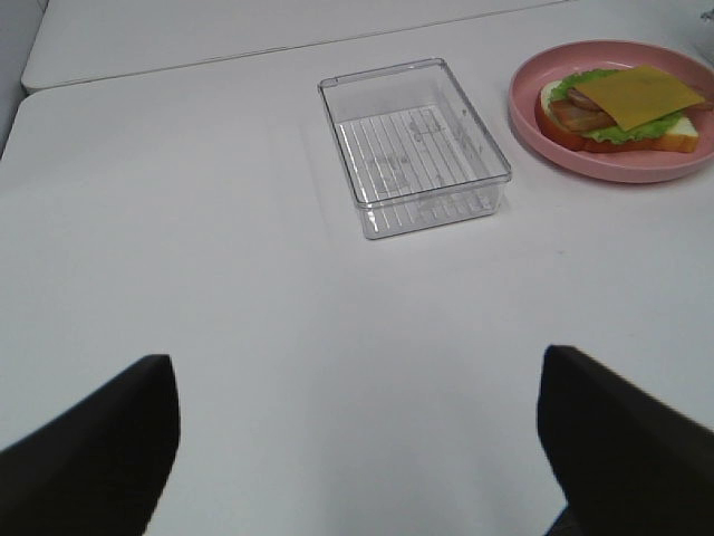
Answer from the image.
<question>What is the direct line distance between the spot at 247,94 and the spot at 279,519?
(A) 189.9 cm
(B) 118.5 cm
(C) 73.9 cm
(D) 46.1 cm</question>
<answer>(D) 46.1 cm</answer>
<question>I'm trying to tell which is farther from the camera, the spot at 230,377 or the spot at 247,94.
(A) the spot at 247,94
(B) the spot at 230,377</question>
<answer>(A) the spot at 247,94</answer>
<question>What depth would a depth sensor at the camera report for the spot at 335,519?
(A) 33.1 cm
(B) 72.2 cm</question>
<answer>(A) 33.1 cm</answer>
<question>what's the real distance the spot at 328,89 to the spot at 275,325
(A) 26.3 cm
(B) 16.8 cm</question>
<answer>(A) 26.3 cm</answer>
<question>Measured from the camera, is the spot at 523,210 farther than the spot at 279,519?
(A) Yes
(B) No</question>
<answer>(A) Yes</answer>
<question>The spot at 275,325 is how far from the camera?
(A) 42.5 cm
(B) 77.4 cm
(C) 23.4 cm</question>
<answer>(A) 42.5 cm</answer>
